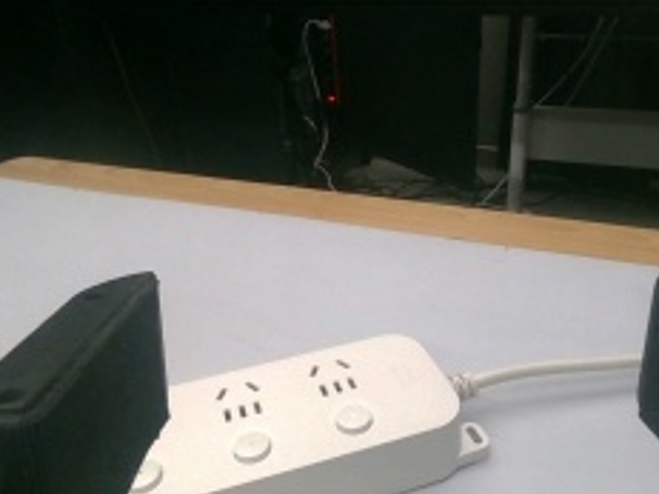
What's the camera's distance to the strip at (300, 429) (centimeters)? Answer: It's 26 centimeters away.
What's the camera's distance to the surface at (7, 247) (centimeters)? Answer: It's 49 centimeters away.
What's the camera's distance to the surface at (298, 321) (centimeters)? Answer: It's 37 centimeters away.
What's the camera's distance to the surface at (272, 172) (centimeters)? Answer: It's 187 centimeters away.
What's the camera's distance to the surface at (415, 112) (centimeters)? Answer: It's 223 centimeters away.
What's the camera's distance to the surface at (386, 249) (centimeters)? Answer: It's 45 centimeters away.
